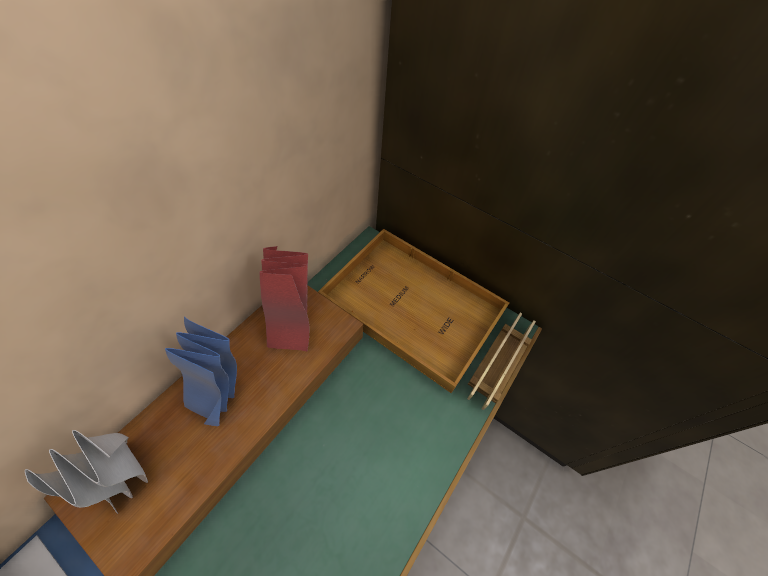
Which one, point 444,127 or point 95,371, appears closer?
point 95,371

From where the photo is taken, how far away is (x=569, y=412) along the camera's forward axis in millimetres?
1321

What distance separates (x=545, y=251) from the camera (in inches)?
36.49

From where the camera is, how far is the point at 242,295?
908mm

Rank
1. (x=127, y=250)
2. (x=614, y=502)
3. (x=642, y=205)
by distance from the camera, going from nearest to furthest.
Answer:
(x=127, y=250) < (x=642, y=205) < (x=614, y=502)

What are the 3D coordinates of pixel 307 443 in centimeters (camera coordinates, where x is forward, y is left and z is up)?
(88.0, 18.2, -37.0)

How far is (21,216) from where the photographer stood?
45.2 centimetres

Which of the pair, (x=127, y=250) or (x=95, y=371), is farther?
(x=95, y=371)

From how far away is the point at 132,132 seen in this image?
0.505 metres

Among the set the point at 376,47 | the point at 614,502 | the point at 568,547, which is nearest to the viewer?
the point at 376,47

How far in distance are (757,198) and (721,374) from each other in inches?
18.14

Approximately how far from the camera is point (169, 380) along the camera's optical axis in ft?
2.790

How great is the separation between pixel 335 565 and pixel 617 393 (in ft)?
2.981

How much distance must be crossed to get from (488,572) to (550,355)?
2.986ft

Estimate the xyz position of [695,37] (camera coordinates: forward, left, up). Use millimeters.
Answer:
(528, -445, 358)

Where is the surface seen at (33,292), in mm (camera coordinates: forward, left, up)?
(509, 483, -6)

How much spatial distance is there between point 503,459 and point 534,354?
2.248 feet

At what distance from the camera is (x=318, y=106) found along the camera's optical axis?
77.6cm

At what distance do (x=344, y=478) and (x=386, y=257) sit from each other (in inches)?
25.78

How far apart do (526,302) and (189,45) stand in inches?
38.32

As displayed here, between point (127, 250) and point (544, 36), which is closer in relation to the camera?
point (127, 250)

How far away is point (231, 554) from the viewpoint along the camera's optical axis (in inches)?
29.59

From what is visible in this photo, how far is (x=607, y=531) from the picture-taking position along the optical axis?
1512mm
